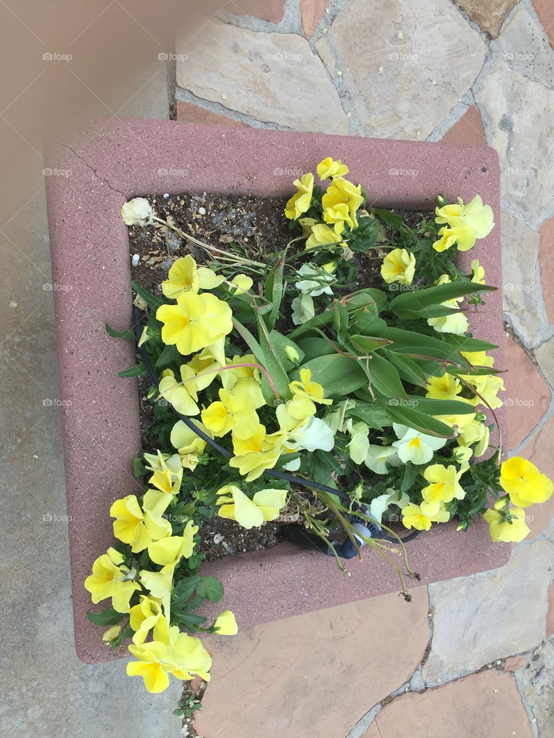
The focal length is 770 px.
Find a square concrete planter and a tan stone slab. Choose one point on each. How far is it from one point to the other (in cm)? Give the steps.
Square concrete planter: pixel (109, 300), depth: about 69.9 cm
Tan stone slab: pixel (260, 76), depth: about 97.1 cm
Offset across the image: about 33.6 cm
Depth offset = 97.1 - 69.9 = 27.2 cm
Straight-line distance = sqrt(offset across the image^2 + depth offset^2) = sqrt(33.6^2 + 27.2^2) = 43.2 cm
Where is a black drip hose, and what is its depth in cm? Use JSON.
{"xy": [228, 453], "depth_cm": 66.8}
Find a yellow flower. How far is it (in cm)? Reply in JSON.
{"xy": [194, 322], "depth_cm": 60.8}
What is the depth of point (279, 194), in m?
0.760
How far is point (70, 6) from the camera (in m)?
0.901
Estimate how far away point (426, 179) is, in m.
0.788
